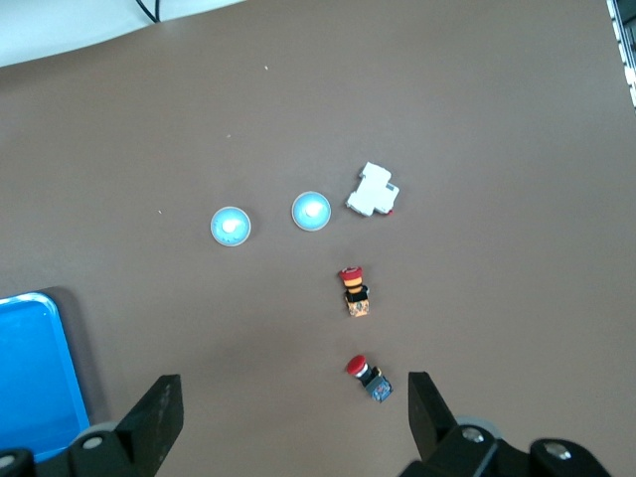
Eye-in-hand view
<question>So how far away from us is point (x=332, y=204) in this picture, in m? Reply in plain English.</question>
<answer>Roughly 0.65 meters.</answer>
<question>So how far away from us is point (x=487, y=154) in this picture, in m? Reply in plain English.</question>
<answer>Roughly 0.66 meters.</answer>
<question>So how far away from us is point (x=404, y=113) in this picture, in m? Reply in plain English.</question>
<answer>Roughly 0.65 meters.</answer>
<question>So how far away from us is point (x=268, y=64) in this picture, in m? Reply in plain English.</question>
<answer>Roughly 0.63 meters.</answer>
